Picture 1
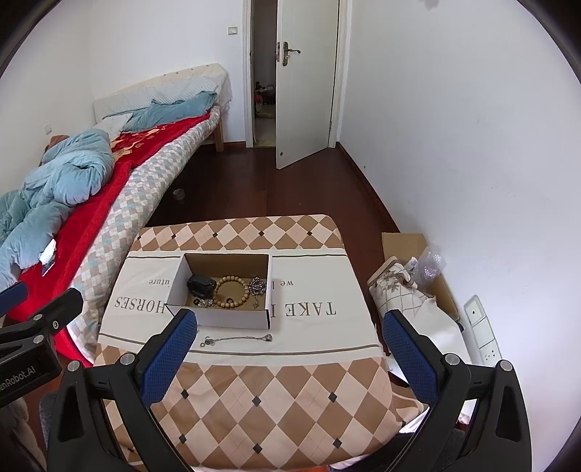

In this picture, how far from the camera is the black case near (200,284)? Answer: 39.1 cm or so.
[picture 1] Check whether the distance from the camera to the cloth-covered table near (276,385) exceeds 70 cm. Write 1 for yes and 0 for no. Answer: 0
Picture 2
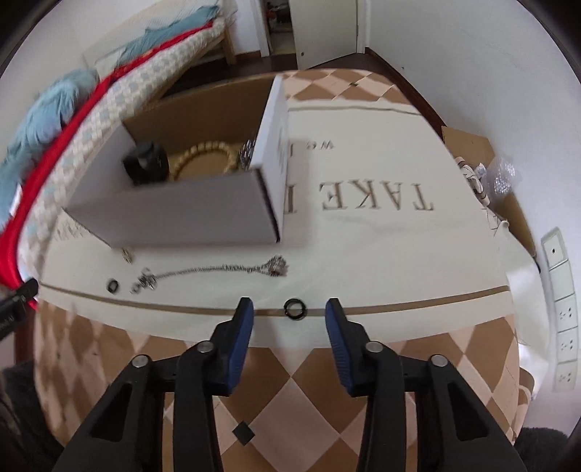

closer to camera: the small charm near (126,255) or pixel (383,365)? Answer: The nearer one is pixel (383,365).
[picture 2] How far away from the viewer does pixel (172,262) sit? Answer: Looks like 16.1 cm.
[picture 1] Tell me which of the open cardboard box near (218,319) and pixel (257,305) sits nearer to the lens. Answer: The open cardboard box near (218,319), it seems.
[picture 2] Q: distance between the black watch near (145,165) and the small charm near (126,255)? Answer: My estimate is 8.3 cm.
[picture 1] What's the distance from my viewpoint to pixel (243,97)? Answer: I'd estimate 178.2 cm.
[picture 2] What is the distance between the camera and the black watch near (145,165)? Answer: Around 15.6 cm.
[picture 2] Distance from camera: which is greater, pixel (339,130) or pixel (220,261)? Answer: I think pixel (339,130).
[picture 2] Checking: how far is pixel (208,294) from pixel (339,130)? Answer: approx 19.8 cm
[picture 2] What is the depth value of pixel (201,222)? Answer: I'd estimate 13.1 cm.
